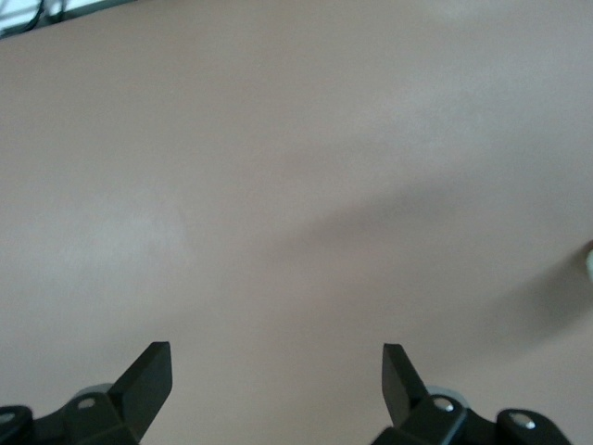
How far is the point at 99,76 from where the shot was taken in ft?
1.191

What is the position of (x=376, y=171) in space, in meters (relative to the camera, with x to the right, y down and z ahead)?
(0.086, -0.061, 0.401)

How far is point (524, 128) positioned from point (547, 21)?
0.395 feet

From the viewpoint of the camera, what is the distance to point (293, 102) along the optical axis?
38.5 cm

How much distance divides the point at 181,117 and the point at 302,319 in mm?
256

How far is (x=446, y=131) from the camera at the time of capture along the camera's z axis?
0.406 m

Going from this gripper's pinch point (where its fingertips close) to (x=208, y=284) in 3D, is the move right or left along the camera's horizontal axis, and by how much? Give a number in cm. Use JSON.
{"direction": "left", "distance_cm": 8.9}

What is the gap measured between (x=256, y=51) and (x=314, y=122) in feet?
0.314

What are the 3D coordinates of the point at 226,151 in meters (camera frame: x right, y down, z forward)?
(-0.078, -0.080, 0.383)

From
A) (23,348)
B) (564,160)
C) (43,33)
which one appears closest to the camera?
(43,33)

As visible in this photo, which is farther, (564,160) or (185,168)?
(564,160)

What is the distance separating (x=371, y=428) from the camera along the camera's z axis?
0.429 metres

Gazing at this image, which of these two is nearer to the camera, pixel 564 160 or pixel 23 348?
pixel 23 348

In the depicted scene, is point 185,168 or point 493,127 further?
point 493,127

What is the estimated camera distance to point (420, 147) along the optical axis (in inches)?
15.91

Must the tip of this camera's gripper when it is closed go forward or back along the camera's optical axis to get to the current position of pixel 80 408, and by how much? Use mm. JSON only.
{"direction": "back", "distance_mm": 63}

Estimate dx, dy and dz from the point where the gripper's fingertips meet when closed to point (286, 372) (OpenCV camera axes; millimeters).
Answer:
(-4, 105, 248)

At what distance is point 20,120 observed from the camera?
36.0 centimetres

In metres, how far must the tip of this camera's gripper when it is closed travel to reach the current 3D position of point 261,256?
0.237

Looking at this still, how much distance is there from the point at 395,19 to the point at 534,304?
0.373 meters

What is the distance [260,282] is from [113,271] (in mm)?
158

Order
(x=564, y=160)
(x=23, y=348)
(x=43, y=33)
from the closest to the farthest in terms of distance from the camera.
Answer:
(x=43, y=33), (x=23, y=348), (x=564, y=160)

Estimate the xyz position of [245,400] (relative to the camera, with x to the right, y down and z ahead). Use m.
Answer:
(-0.062, 0.200, 0.410)

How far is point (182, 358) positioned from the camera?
0.399 m

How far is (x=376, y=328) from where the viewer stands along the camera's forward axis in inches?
16.45

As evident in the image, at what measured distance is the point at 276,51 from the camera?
0.378 meters

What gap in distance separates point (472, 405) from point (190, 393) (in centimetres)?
34.0
